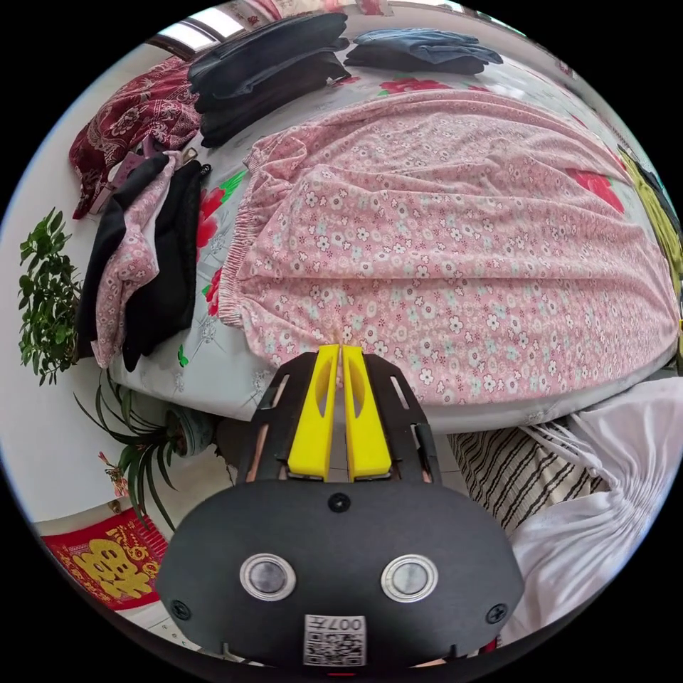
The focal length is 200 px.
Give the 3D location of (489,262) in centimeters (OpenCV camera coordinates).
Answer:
(12.0, -6.9, 13.0)

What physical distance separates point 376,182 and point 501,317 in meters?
0.174

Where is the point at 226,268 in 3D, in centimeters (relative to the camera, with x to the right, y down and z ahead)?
(-12.4, -8.3, 18.2)

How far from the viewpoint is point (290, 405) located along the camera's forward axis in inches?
3.17

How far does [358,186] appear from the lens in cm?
16.7

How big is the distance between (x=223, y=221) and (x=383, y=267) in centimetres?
24.2

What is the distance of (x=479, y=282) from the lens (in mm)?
138

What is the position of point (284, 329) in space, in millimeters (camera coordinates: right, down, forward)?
(-52, -15, 171)

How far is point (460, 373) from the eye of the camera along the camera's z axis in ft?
0.456

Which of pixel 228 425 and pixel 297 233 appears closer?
pixel 297 233

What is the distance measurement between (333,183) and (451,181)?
4.76 inches

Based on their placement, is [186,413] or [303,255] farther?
[186,413]

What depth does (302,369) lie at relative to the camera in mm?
100

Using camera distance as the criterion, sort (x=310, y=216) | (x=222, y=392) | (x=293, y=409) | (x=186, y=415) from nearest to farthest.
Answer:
(x=293, y=409) < (x=310, y=216) < (x=222, y=392) < (x=186, y=415)

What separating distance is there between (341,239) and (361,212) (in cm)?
3.4

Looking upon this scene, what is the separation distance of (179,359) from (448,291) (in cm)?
34.6

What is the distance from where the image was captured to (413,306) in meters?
0.152

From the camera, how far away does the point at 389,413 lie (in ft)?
0.260

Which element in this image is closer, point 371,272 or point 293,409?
point 293,409

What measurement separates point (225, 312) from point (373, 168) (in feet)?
0.714

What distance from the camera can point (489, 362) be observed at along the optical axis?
13.4 centimetres

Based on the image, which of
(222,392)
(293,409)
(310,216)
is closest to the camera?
(293,409)

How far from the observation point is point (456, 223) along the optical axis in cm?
14.5
